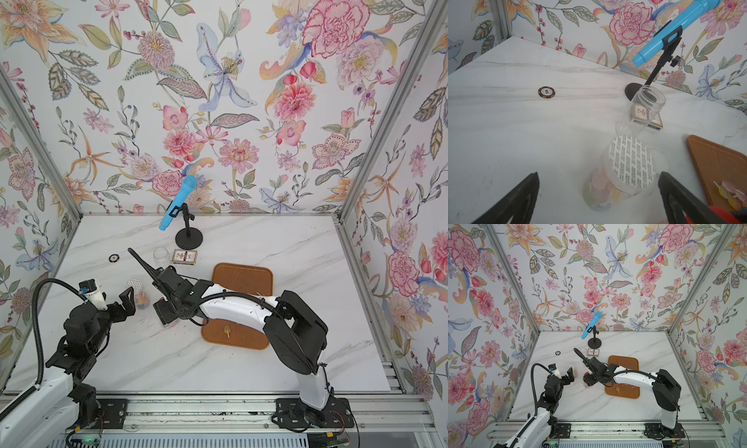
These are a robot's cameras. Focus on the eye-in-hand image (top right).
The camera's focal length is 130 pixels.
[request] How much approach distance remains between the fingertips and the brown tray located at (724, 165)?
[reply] About 17.2 cm.
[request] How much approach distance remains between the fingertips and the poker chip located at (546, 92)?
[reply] About 24.3 cm.
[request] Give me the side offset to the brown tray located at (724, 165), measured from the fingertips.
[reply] Right 33.3 cm.
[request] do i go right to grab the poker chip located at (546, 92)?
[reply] No.
